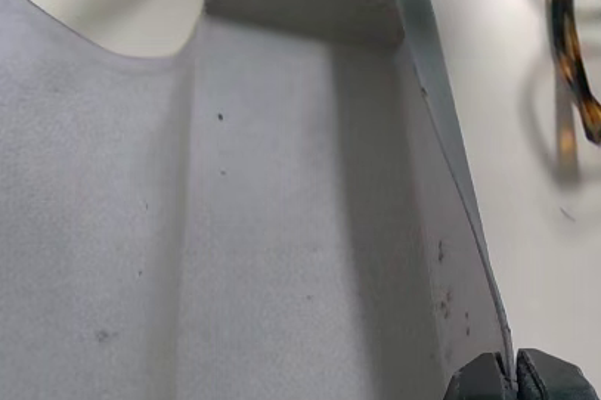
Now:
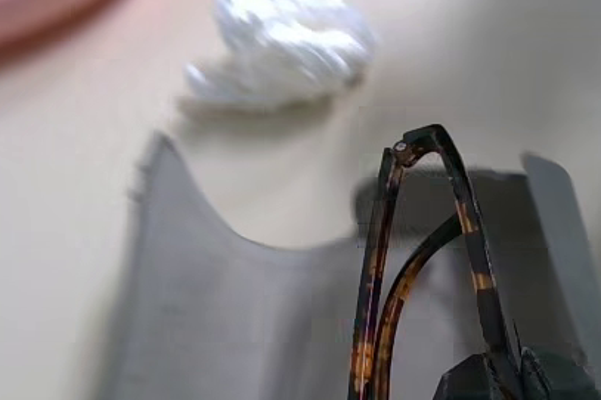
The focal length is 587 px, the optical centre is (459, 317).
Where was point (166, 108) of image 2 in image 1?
out of view
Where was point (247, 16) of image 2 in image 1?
out of view
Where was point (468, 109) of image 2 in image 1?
out of view
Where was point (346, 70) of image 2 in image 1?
out of view
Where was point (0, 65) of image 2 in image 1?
out of view
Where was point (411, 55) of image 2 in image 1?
out of view
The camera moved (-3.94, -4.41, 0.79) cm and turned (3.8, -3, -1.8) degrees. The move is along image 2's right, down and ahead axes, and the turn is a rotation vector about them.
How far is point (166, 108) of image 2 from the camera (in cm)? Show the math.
Same point in image 1: out of view, so can't triangulate
Depth ≈ 20.4 cm
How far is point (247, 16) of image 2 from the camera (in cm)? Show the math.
Same point in image 1: out of view, so can't triangulate
Depth ≈ 17.3 cm
